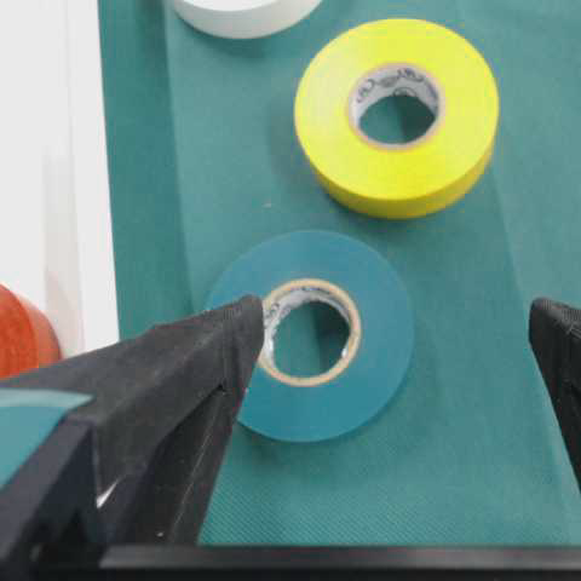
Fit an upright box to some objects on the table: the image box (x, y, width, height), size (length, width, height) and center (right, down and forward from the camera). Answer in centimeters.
1. yellow tape roll: [295, 19, 204, 199]; [7.3, 7.1, 2.0]; [4.0, -6.3, 28.5] cm

